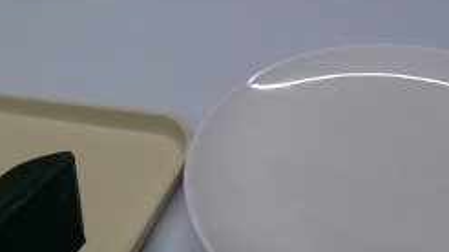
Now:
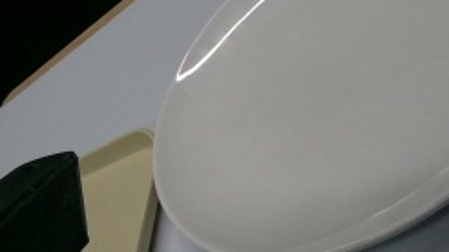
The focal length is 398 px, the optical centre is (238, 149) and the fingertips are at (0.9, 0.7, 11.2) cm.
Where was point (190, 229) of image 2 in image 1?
[209, 239]
